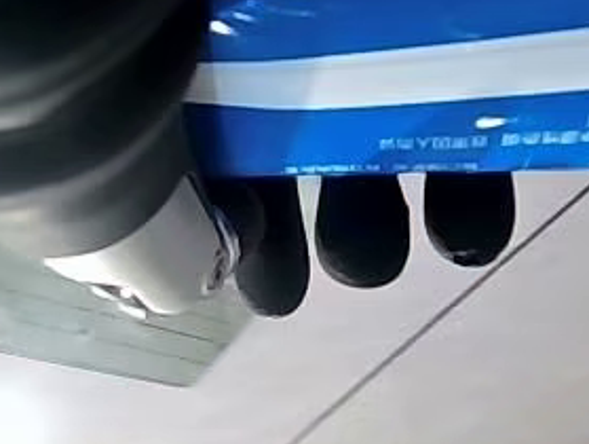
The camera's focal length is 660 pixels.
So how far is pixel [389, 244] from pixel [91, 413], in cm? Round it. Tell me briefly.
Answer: ~64cm
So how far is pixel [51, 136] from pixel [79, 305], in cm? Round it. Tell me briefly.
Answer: ~54cm
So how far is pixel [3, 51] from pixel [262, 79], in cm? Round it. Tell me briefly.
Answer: ~4cm
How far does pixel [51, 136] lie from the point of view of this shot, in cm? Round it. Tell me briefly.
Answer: 7cm or so.
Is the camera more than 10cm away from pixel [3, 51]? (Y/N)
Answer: N
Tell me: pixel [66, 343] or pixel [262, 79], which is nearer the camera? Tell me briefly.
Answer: Pixel [262, 79], I think.
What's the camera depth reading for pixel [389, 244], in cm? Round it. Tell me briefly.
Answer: 14cm or so.
